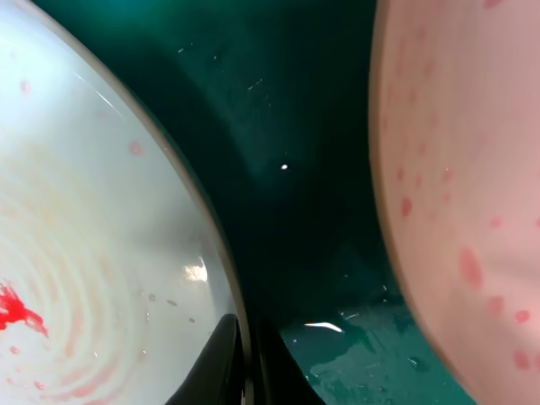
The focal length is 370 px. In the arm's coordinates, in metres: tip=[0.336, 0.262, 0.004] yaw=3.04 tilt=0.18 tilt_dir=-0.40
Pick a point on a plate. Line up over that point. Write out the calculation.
Plate: pixel (25, 226)
Going straight down, the gripper lands at: (247, 324)
Gap right in the picture: about -0.064 m
Gap up in the picture: about 0.024 m
Picture right, in the arm's axes = (cos(yaw), sin(yaw)) = (cos(3.04), sin(3.04)) = (-0.995, 0.101)
Picture up, in the arm's axes = (-sin(yaw), cos(yaw)) = (-0.101, -0.995)
Move = gap right * picture right + gap up * picture up = -0.064 * (-0.995, 0.101) + 0.024 * (-0.101, -0.995) = (0.061, -0.030) m
Target = tip + move = (0.336, 0.262) + (0.061, -0.030) = (0.397, 0.232) m
Length of the move = sqrt(0.061^2 + (-0.030)^2) = 0.068 m
Lined up already (within 0.02 m)? 0.068 >= 0.02, so no
